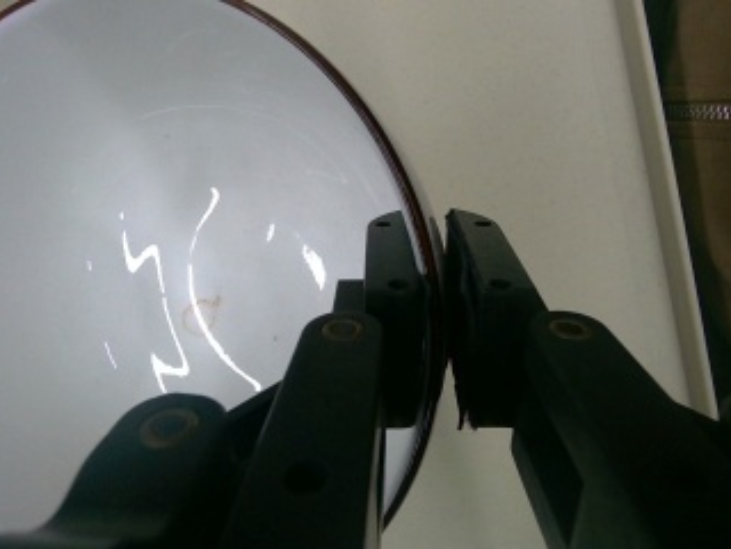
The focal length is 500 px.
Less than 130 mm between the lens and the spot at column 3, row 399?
No.
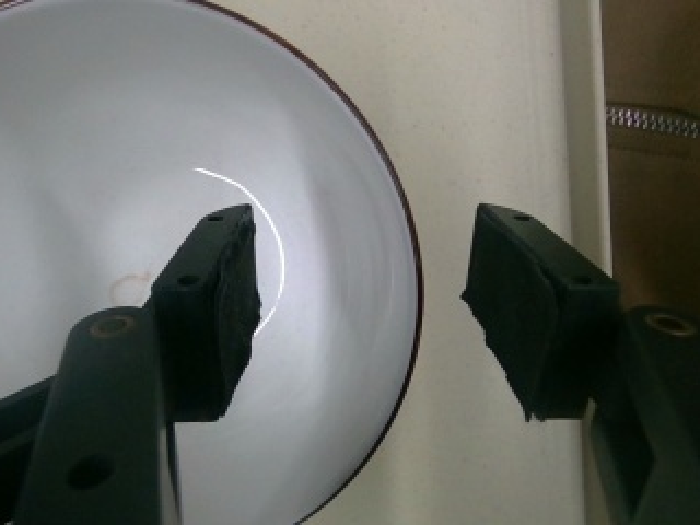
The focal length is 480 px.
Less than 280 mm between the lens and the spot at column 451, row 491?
Yes.
